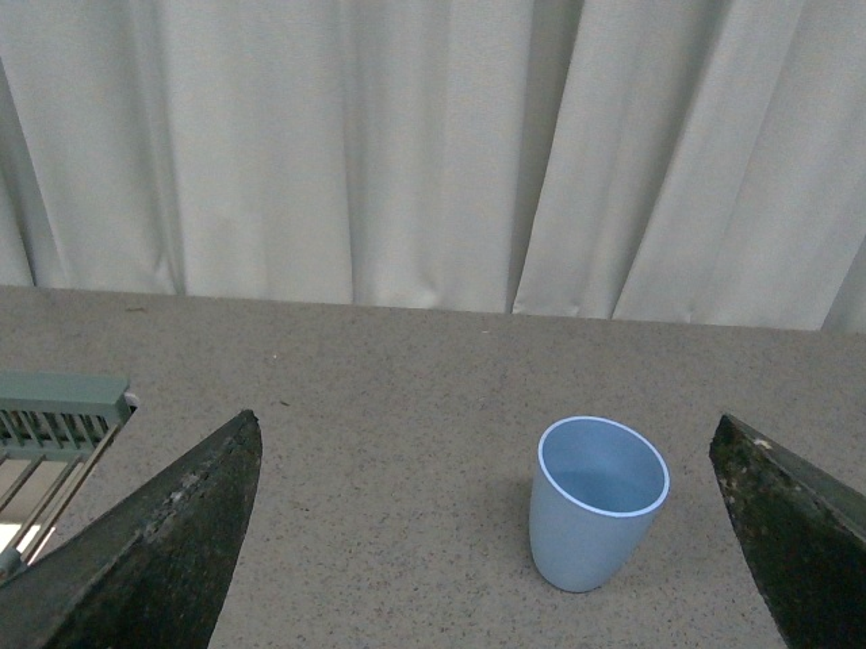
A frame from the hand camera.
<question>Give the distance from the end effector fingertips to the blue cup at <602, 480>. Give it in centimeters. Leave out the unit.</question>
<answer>31</answer>
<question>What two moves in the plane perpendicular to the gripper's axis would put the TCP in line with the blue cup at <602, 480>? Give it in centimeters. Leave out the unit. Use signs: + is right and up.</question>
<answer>[11, -21]</answer>
